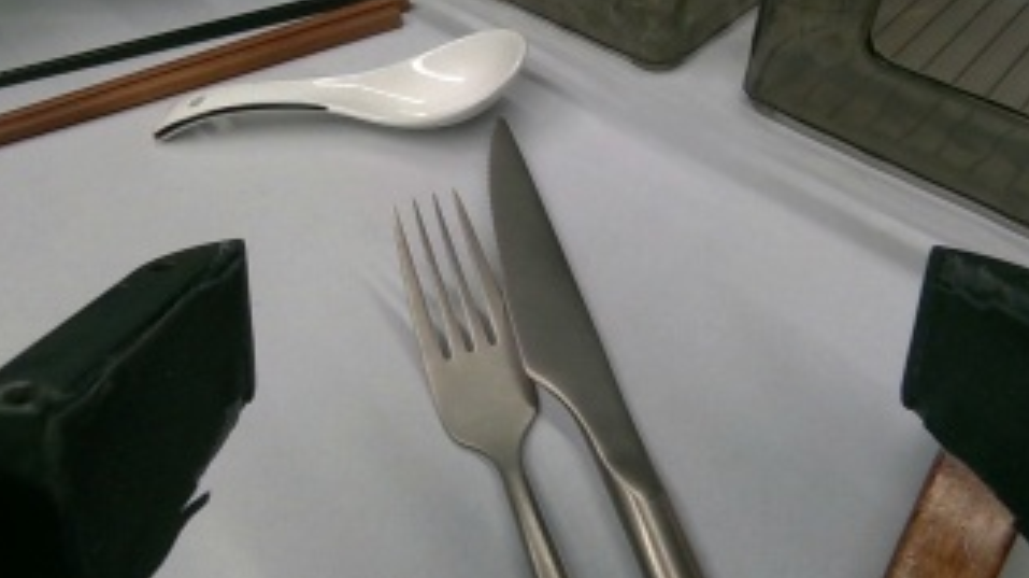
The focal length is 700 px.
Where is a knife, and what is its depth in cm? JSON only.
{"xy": [556, 330], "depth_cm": 17.1}
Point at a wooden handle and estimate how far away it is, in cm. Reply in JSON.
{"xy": [956, 544], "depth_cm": 12.3}
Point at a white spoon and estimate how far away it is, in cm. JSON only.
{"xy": [437, 88], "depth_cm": 22.9}
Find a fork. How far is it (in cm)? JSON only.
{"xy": [475, 369], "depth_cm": 16.7}
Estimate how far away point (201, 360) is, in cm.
7.3
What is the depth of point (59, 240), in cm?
21.6
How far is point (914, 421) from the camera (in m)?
0.150
